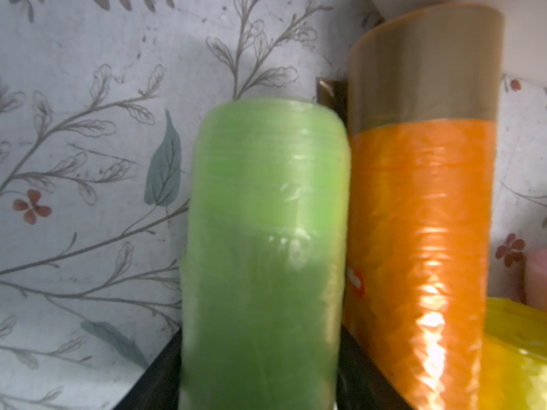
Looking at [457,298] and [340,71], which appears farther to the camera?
[340,71]

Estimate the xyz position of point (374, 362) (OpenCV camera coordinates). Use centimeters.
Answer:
(3.4, 5.0, 8.0)

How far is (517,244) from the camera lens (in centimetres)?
12.7

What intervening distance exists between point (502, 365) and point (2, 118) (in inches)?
7.70

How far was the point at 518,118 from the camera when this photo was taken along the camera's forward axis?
120mm

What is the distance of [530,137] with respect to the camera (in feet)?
0.40

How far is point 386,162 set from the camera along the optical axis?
7.3cm

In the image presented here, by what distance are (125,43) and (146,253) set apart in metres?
0.08

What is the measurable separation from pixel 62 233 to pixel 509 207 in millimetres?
205

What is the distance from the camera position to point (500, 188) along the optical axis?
12.2 centimetres

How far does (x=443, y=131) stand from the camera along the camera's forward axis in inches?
2.65

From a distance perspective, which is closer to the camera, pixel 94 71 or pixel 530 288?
pixel 94 71

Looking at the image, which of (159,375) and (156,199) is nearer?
(159,375)

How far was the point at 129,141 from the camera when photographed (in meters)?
0.09

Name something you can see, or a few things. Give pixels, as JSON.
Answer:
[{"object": "brown band", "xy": [426, 77]}]

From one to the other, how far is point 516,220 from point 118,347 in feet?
0.65

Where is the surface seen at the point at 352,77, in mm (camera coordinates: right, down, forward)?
(27, -42, 83)

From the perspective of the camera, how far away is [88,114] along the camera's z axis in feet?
0.27
